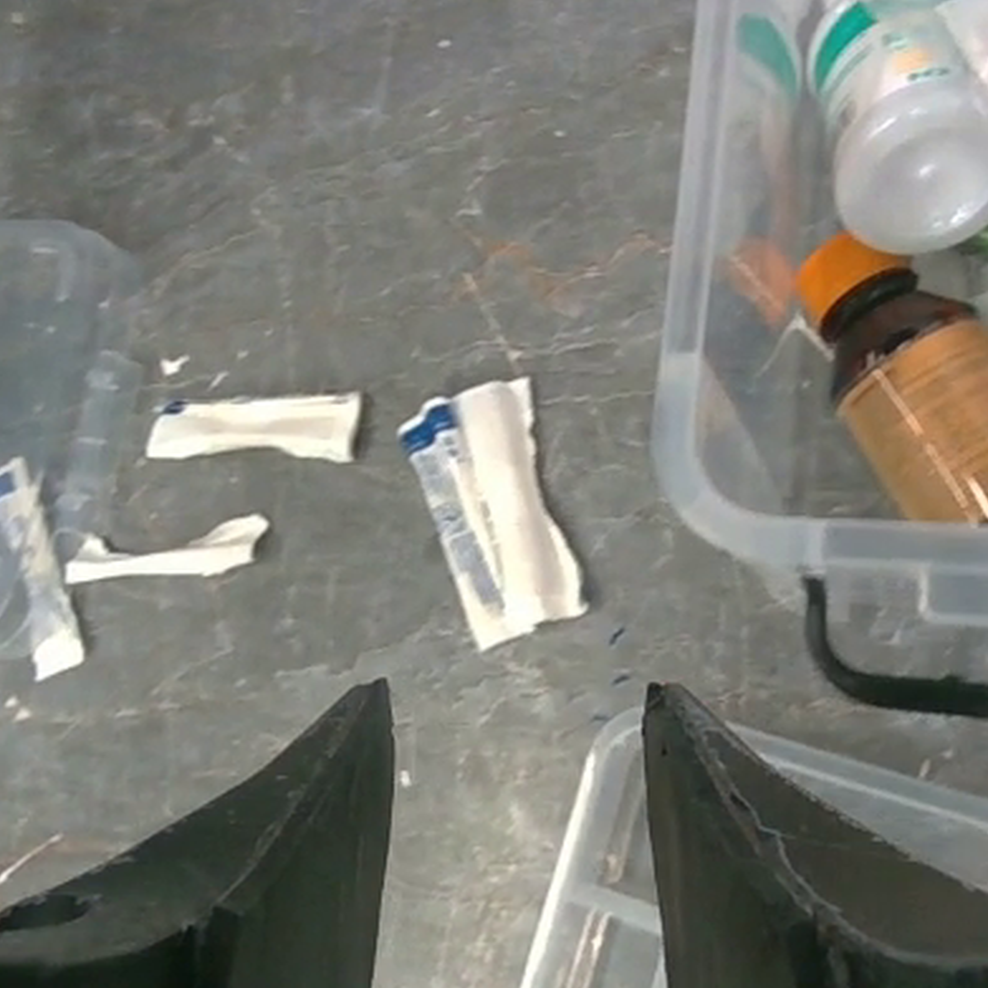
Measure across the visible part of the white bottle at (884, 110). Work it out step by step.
True span ≈ 3.8 cm
Edge pixels: (827, 122), (978, 92)
Apparent span = √((978 − 827)² + (122 − 92)²) = 154 px
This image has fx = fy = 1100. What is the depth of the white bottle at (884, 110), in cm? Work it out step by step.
Depth = focal length × true span ÷ apparent span = 1100 × 3.8 ÷ 154 = 27.1 cm
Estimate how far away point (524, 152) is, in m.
0.375
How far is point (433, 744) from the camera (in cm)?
35.1
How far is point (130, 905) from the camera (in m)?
0.075
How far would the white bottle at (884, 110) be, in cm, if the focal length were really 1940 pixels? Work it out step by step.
Depth = focal length × true span ÷ apparent span = 1940 × 3.8 ÷ 154 = 47.9 cm
